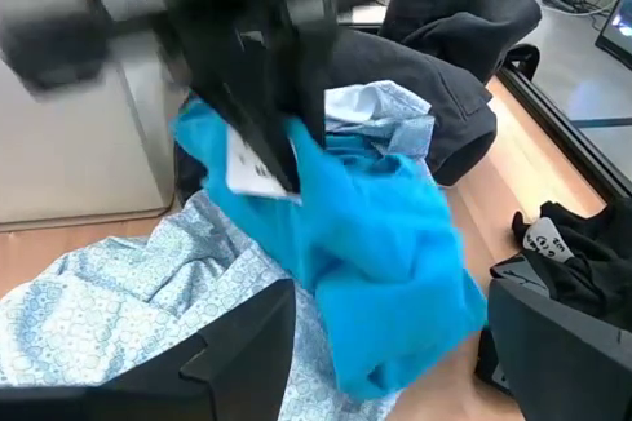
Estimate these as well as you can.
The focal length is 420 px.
The answer for where the light-blue garment @ x=128, y=295 is vertically in the image relative to the dark grey garment @ x=464, y=31 is down.
The horizontal direction the dark grey garment @ x=464, y=31 must move in the image to reach the light-blue garment @ x=128, y=295 is left.
Pushing the deeper blue cloth @ x=363, y=243 to the dark grey garment @ x=464, y=31 moves it, in depth from the camera, farther
Compared with the deeper blue cloth @ x=363, y=243, the light-blue garment @ x=128, y=295 sits to the left in the photo.
toward the dark grey garment @ x=464, y=31, the camera-relative depth direction for the light-blue garment @ x=128, y=295: farther
Looking at the image, the dark grey garment @ x=464, y=31 is positioned relative to the deeper blue cloth @ x=363, y=243 in this vertical direction: up.
